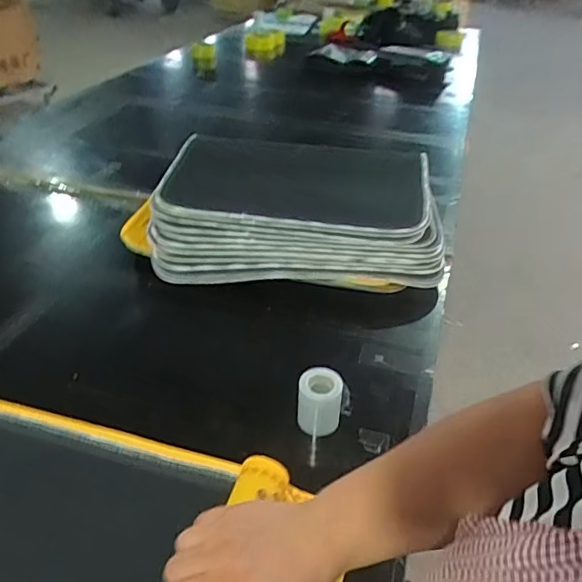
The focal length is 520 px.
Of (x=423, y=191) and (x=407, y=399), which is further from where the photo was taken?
(x=423, y=191)

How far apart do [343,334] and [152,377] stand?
0.956 feet

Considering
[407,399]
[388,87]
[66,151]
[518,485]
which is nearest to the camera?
[518,485]

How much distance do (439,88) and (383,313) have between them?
1441mm

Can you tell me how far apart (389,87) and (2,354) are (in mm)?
1860

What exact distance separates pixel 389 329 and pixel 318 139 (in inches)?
42.15

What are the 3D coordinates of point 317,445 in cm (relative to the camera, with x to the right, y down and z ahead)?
(3.2, 18.8, 62.5)

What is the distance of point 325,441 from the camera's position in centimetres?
62.5

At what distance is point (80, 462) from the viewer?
0.527 meters

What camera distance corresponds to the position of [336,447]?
2.041ft

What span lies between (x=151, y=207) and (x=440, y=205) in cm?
62.0

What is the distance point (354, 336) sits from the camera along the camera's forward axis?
782 mm

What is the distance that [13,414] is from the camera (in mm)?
572

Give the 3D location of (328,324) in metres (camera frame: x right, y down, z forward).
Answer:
(0.059, 0.052, 0.802)

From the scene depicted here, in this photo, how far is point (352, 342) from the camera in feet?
2.529

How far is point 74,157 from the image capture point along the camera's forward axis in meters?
1.500

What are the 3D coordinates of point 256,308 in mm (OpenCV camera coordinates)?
(-55, 28, 810)

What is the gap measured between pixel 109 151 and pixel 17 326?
0.805m

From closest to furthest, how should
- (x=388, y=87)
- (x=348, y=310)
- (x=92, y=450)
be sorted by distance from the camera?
(x=92, y=450), (x=348, y=310), (x=388, y=87)

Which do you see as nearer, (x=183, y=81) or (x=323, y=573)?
(x=323, y=573)

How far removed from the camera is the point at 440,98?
1.920m

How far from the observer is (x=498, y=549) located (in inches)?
9.83

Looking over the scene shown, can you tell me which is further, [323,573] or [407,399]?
[407,399]
